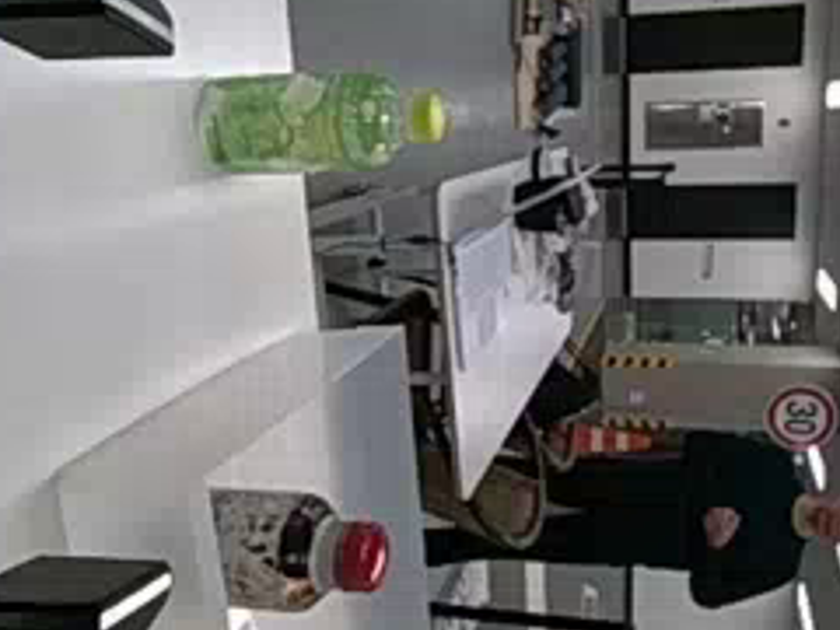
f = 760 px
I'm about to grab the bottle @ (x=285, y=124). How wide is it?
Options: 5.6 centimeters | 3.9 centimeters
5.6 centimeters
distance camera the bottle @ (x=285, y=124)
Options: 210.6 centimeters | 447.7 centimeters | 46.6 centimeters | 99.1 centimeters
46.6 centimeters
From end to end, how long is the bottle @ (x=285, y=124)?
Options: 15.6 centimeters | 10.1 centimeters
15.6 centimeters
